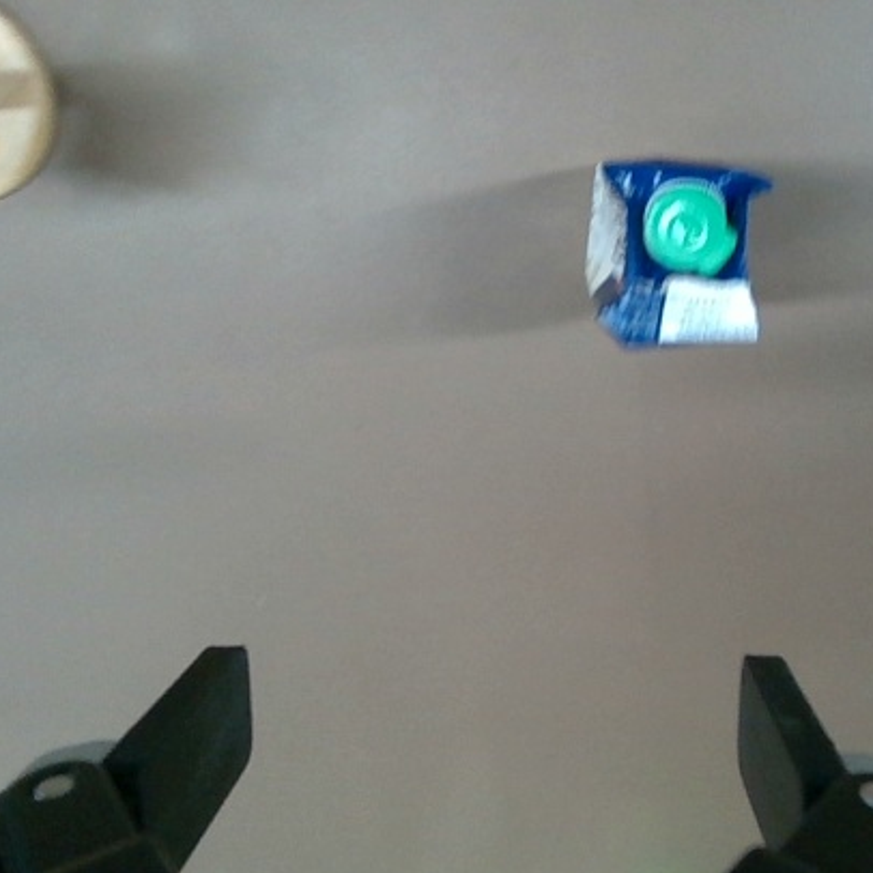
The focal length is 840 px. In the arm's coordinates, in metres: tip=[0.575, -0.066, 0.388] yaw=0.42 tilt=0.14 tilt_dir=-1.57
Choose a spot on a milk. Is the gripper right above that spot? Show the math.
Milk: at (676, 254)
Where the gripper would land: (566, 352)
Offset right in the image: about 0.051 m
Offset up in the image: about 0.075 m
Image right, in the arm's axes = (cos(yaw), sin(yaw)) = (cos(0.42), sin(0.42)) = (0.913, 0.408)
Image up, in the arm's axes = (-sin(yaw), cos(yaw)) = (-0.408, 0.913)
Move = offset right * image right + offset up * image up = 0.051 * (0.913, 0.408) + 0.075 * (-0.408, 0.913) = (0.016, 0.089) m
Goal = tip + move = (0.575, -0.066) + (0.016, 0.089) = (0.591, 0.023) m
Distance to move = sqrt(0.016^2 + 0.089^2) = 0.090 m
Lined up (within 0.02 m)? 0.090 >= 0.02, so no
